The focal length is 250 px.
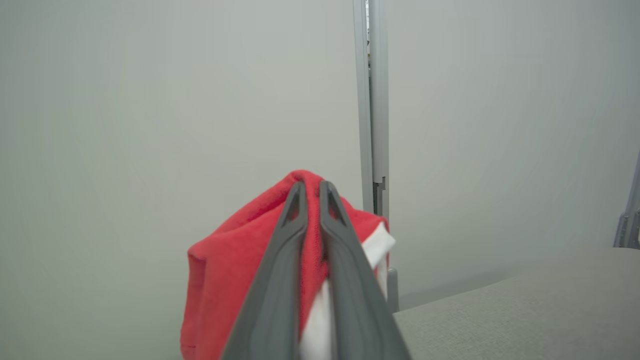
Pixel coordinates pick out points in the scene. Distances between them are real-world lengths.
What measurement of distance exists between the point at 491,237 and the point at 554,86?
452mm

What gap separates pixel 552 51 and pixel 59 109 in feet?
3.659

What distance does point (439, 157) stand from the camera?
61.4 cm

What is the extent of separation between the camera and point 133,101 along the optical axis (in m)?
0.444

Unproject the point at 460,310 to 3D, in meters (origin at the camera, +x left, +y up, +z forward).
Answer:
(-0.220, -0.213, 0.367)

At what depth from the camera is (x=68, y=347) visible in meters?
0.520

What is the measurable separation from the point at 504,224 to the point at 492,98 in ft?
1.239

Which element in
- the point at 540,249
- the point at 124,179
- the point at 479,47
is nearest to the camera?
the point at 124,179

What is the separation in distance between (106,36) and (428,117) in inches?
26.52

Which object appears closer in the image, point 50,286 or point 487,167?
point 50,286

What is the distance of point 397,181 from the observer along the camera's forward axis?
60.8 centimetres

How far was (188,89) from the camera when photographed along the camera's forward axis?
46.1 cm

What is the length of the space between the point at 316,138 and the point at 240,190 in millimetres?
197

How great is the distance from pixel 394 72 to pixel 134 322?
2.696 feet

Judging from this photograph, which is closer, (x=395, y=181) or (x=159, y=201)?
(x=159, y=201)

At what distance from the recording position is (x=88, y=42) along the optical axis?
40.8cm

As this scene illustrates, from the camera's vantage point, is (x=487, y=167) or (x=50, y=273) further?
(x=487, y=167)

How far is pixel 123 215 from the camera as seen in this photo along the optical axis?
0.481 metres

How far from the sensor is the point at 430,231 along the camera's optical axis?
0.663 meters

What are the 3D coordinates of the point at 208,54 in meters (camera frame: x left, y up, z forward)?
(0.207, 0.225, 0.456)

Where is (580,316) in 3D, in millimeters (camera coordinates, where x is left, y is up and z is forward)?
(-377, -205, 321)

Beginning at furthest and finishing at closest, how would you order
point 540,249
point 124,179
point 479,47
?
point 540,249 → point 479,47 → point 124,179

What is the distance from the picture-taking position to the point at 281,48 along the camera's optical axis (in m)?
0.483
